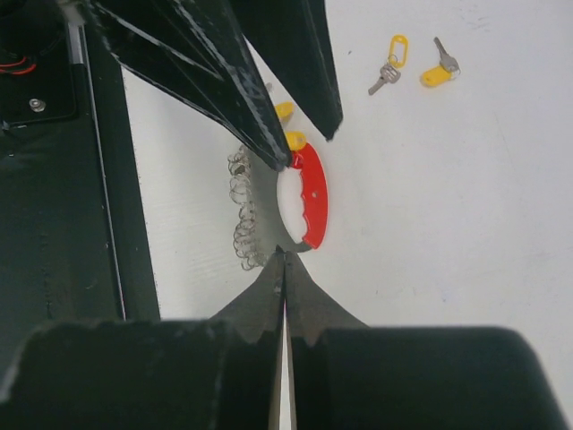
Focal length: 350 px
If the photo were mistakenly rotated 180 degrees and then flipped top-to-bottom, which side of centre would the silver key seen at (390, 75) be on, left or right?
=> Left
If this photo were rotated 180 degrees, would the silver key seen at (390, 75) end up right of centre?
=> No
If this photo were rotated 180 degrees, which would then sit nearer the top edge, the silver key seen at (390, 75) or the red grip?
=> The red grip
